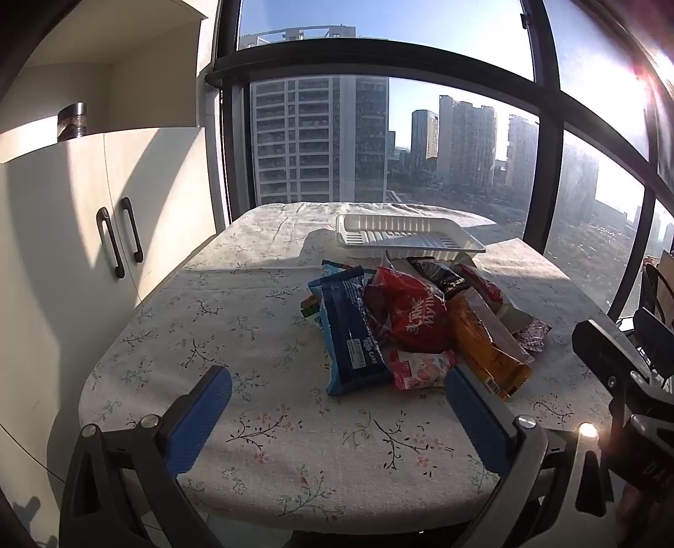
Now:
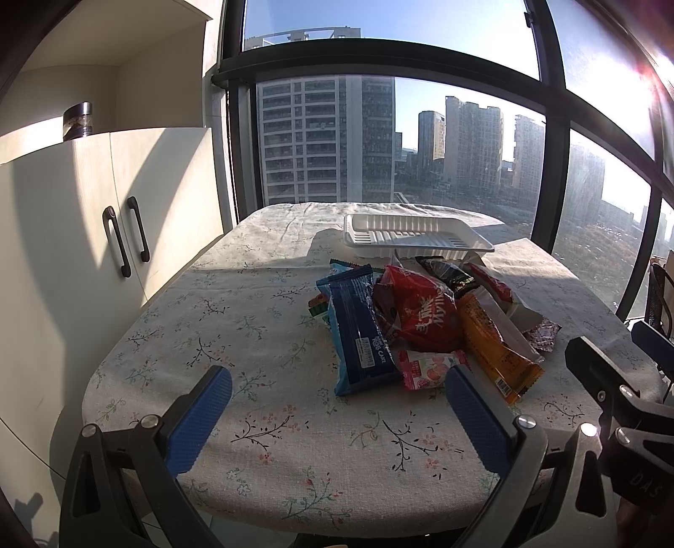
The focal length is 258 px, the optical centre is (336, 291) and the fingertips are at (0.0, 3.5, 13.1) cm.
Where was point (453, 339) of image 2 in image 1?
[442, 340]
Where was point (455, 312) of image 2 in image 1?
[445, 313]
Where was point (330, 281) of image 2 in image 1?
[322, 282]
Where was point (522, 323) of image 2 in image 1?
[512, 324]
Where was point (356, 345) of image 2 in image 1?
[347, 346]
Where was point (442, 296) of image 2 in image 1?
[432, 297]
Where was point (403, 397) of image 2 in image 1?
[394, 397]
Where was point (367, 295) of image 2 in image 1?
[358, 297]
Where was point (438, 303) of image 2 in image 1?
[428, 304]
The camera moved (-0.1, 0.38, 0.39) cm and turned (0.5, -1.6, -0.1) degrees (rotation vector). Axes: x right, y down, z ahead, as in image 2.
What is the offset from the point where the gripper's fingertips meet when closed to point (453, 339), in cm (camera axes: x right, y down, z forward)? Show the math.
Same point in image 1: (442, 340)
Lens distortion: small
Corrected for the turn = (442, 340) rotated by (-0.5, 1.6, 0.1) degrees = (451, 343)
Parallax in y = 343 - 339 = 4 px, too small to triangulate
Depth ≈ 22.7 cm
Right of the camera ≈ 11.2 cm
Down from the camera ≈ 4.6 cm
From the fingertips = (right, down, depth) - fingertips = (11.2, 4.6, 22.7) - (0.0, 3.5, 13.1) = (11.2, 1.1, 9.6) cm
Between the fingers? no
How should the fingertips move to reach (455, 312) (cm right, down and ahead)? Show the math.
Same point in image 1: (445, 313)
Lens distortion: small
Corrected for the turn = (445, 313) rotated by (-0.5, 1.6, 0.1) degrees = (454, 316)
Parallax in y = 316 - 312 = 4 px, too small to triangulate
Depth ≈ 23.7 cm
Right of the camera ≈ 11.8 cm
Down from the camera ≈ 2.1 cm
From the fingertips = (right, down, depth) - fingertips = (11.8, 2.1, 23.7) - (0.0, 3.5, 13.1) = (11.8, -1.4, 10.6) cm
Between the fingers? no
